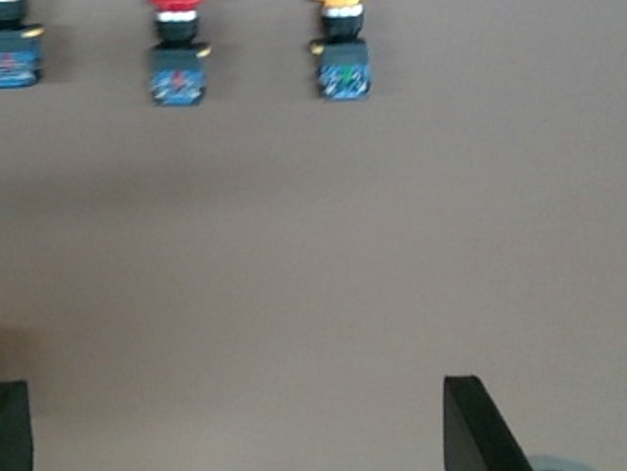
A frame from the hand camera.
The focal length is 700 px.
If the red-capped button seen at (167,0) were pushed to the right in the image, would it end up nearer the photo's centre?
Yes.
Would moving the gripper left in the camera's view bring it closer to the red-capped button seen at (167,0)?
Yes.
